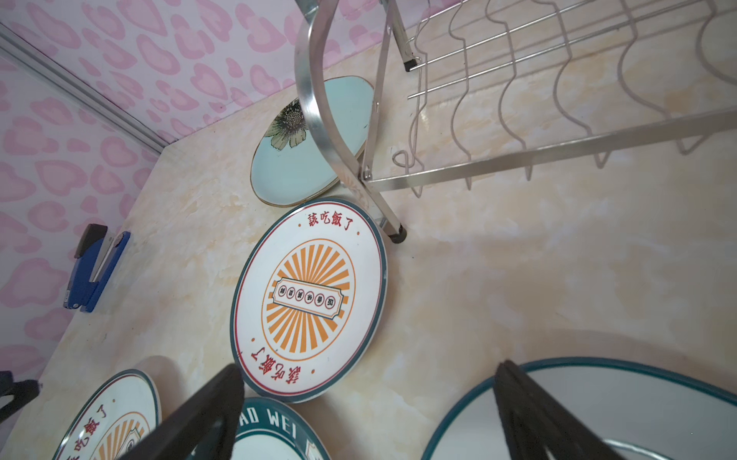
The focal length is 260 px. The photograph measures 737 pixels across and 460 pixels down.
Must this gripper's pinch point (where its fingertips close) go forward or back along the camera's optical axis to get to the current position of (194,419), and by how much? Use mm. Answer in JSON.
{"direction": "back", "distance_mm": 22}

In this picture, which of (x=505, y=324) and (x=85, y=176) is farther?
(x=85, y=176)

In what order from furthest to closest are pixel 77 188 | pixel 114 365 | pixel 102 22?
pixel 77 188 → pixel 102 22 → pixel 114 365

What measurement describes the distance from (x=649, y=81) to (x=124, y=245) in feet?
2.58

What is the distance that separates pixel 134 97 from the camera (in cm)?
59.5

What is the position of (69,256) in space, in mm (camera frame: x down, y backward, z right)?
(49, -554, -639)

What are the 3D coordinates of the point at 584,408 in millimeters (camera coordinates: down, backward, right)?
(85, -132, 113)

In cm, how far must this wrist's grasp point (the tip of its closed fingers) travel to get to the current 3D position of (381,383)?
11.5

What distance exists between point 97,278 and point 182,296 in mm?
275

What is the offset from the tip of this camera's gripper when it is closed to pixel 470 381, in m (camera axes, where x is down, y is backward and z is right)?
(0.043, -0.076, 0.070)

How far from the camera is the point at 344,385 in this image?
8.08 inches

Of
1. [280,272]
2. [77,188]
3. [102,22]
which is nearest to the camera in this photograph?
[280,272]

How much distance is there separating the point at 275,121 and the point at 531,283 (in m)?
0.39

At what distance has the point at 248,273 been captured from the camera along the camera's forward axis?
292mm

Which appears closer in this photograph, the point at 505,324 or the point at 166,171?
the point at 505,324

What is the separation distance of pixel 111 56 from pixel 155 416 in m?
0.64

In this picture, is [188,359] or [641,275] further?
[188,359]

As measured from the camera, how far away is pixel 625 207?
172 mm

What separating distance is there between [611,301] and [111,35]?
79.9 centimetres

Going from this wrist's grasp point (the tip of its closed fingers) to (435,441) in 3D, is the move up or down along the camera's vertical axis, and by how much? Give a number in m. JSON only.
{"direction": "down", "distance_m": 0.060}

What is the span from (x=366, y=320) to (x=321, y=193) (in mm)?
143

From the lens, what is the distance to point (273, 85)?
52.7 cm

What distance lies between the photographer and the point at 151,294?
396mm

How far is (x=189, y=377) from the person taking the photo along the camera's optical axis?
0.29 meters

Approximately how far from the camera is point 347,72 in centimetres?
40.7

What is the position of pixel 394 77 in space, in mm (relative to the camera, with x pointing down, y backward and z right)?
(-195, -348, 38)

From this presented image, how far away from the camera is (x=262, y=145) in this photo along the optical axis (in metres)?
0.39
